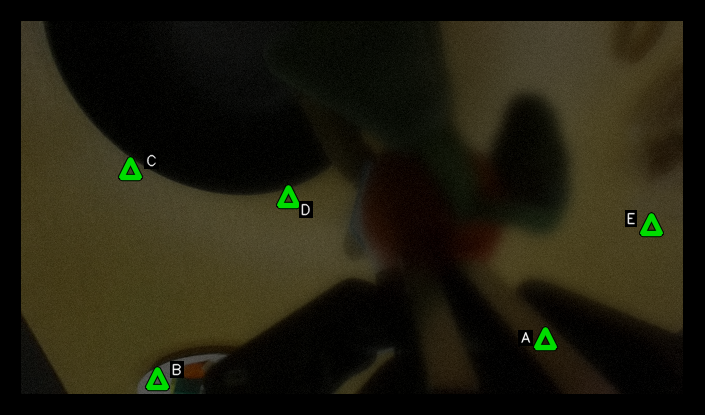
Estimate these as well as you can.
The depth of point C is 32.1 cm.
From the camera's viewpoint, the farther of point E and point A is point E.
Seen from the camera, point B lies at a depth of 53.6 cm.
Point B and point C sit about 35.9 cm from each other.
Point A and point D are 29.0 cm apart.
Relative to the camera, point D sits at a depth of 35.6 cm.
